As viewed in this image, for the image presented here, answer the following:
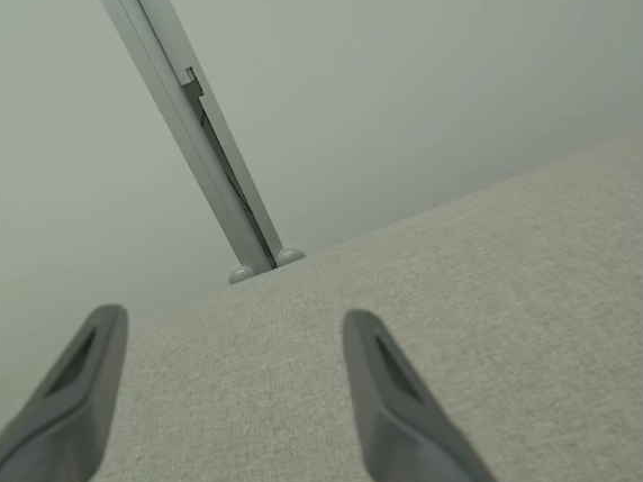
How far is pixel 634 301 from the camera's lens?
26.3 cm

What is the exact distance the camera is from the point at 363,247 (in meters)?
0.412

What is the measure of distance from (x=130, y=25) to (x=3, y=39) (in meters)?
0.147

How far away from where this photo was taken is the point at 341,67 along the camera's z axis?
636 millimetres

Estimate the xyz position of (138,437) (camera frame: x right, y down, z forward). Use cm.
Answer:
(-10.1, 10.9, 28.8)

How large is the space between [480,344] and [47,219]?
60.3 centimetres

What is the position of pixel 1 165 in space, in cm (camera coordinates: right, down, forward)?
(-39.8, -9.7, 65.0)

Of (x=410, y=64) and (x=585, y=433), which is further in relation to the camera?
(x=410, y=64)

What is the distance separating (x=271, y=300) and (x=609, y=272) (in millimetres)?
200

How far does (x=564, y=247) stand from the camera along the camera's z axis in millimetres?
317

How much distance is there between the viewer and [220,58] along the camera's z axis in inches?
24.50

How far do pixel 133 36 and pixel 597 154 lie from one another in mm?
472

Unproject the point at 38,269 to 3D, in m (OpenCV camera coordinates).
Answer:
(-0.387, 0.036, 0.713)

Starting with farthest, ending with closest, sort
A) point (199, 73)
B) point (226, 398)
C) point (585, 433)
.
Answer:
point (199, 73)
point (226, 398)
point (585, 433)

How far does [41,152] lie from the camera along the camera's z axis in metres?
0.647

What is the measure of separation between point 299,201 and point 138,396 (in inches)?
16.17

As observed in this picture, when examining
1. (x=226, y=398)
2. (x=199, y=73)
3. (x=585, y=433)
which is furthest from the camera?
(x=199, y=73)

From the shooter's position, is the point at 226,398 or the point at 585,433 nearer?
the point at 585,433

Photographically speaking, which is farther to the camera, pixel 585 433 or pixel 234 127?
pixel 234 127

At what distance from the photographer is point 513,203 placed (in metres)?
0.386

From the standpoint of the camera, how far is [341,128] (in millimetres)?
665

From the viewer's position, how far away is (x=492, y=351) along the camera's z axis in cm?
26.2

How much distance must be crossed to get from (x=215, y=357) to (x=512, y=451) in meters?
0.185
